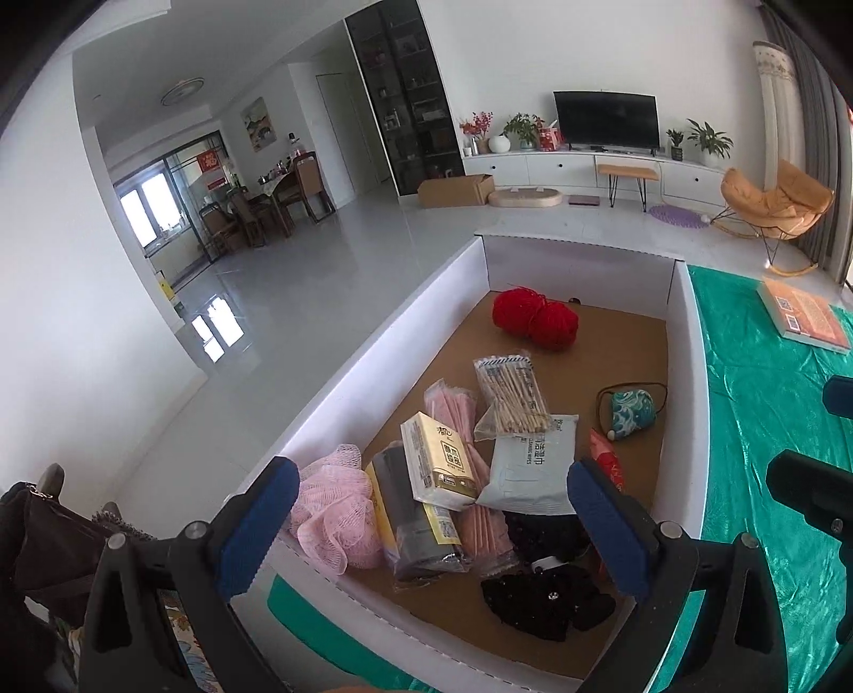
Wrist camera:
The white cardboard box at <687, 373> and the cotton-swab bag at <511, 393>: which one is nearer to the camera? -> white cardboard box
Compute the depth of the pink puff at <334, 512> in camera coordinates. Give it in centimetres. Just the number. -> 21.3
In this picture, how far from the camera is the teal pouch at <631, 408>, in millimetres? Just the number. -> 271
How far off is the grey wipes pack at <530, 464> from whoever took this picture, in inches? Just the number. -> 9.7
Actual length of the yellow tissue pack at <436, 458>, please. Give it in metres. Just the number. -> 0.076
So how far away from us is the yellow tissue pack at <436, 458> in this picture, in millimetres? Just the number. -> 235
